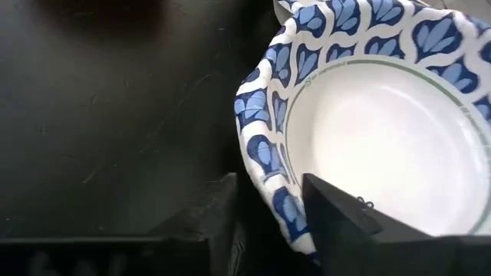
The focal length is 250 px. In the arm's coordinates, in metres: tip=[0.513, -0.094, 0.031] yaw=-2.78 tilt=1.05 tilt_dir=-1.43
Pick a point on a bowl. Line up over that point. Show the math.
Bowl: at (362, 103)
Where the gripper would land: (270, 184)
Error right in the image ≈ 0.068 m
Error up in the image ≈ 0.069 m
Image right, in the arm's axes = (cos(yaw), sin(yaw)) = (cos(-2.78), sin(-2.78)) = (-0.935, -0.354)
Image up, in the arm's axes = (-sin(yaw), cos(yaw)) = (0.354, -0.935)
Move = error right * image right + error up * image up = 0.068 * (-0.935, -0.354) + 0.069 * (0.354, -0.935) = (-0.039, -0.089) m
New position = tip + move = (0.513, -0.094) + (-0.039, -0.089) = (0.474, -0.183) m
Distance to move = sqrt((-0.039)^2 + (-0.089)^2) = 0.097 m
Already lined up (within 0.02 m)? 0.097 >= 0.02, so no
